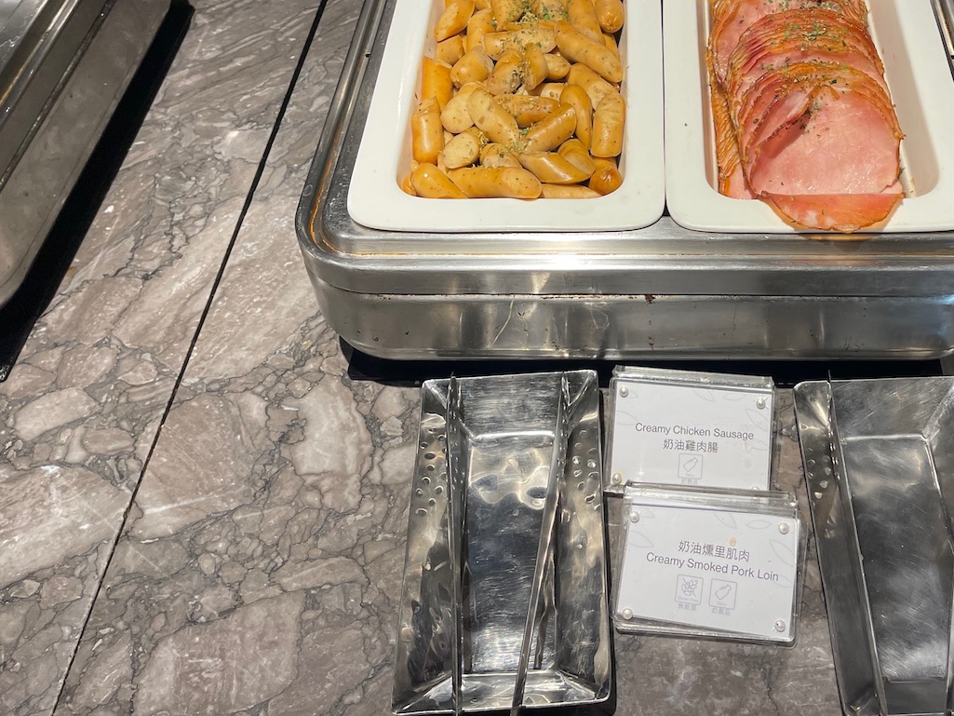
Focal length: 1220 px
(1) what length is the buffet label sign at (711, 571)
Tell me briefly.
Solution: It's about 0.092 meters long.
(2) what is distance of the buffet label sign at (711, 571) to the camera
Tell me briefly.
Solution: Maybe 0.633 meters.
